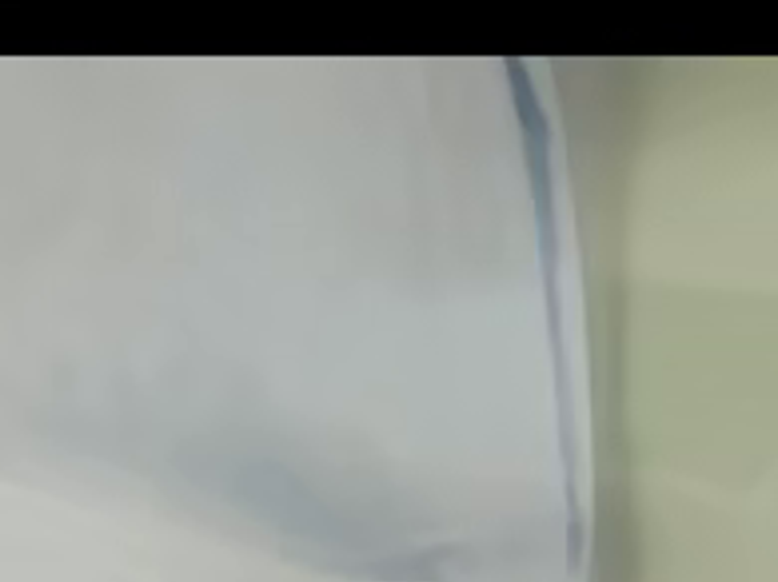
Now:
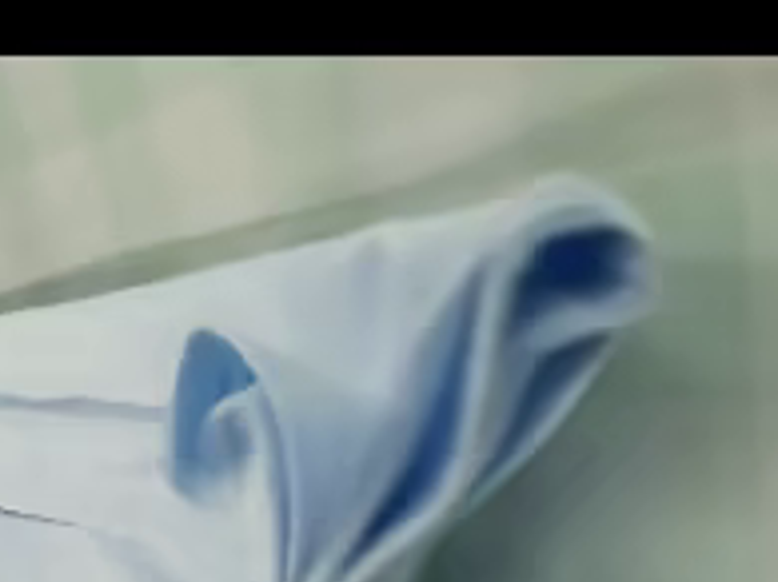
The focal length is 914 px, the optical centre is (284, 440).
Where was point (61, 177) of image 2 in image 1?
out of view
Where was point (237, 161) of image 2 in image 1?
out of view
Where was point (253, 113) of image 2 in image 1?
out of view
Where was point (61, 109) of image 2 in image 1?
out of view
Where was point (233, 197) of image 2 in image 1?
out of view
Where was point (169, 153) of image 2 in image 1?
out of view
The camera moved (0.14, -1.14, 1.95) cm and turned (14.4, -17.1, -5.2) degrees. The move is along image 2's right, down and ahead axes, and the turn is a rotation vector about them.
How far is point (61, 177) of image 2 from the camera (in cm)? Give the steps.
Same point in image 1: out of view, so can't triangulate
Estimated depth ≈ 31.3 cm
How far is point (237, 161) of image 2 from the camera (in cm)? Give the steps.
Same point in image 1: out of view, so can't triangulate
Estimated depth ≈ 24.1 cm
